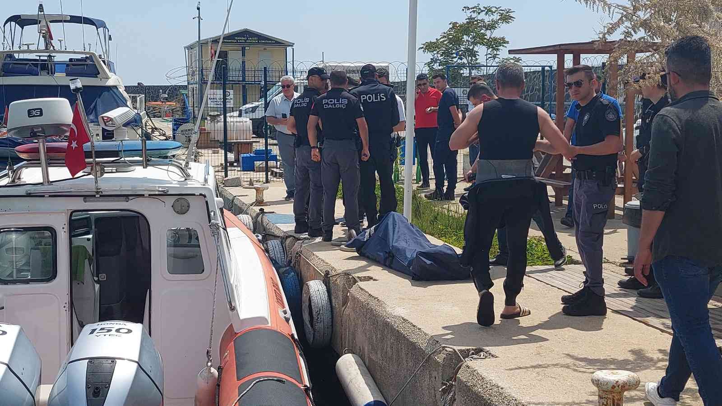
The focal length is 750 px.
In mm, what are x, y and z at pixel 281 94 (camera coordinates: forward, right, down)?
(11289, -1203, -1642)

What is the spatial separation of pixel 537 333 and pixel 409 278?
1.76 m

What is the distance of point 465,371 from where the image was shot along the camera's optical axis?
4.21 metres

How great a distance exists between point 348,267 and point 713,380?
13.1 ft

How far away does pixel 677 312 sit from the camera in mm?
3475

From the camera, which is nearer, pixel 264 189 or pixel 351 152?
pixel 351 152

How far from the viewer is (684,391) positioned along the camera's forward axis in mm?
3992

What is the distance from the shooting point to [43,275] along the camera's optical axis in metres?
4.69

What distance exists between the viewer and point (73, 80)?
428 centimetres

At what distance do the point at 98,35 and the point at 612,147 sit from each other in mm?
11609

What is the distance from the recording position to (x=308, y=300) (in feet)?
22.3

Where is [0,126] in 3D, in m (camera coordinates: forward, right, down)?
(9.81, -4.73, -1.00)

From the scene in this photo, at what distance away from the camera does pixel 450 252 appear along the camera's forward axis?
6.54 m

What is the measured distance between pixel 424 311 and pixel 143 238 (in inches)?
84.4

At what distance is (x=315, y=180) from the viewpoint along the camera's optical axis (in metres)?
8.40

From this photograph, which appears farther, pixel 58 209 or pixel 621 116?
pixel 621 116

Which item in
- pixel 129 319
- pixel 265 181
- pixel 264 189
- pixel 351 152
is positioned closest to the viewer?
pixel 129 319

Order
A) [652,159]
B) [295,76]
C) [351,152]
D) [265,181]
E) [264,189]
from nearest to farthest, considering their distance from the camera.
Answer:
[652,159] < [351,152] < [264,189] < [265,181] < [295,76]

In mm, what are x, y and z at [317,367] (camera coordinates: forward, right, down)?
(7051, -411, 1549)

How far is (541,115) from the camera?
16.4 ft

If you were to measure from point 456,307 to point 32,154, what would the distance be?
128 inches

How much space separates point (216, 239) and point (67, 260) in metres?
0.98

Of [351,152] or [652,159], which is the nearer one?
[652,159]
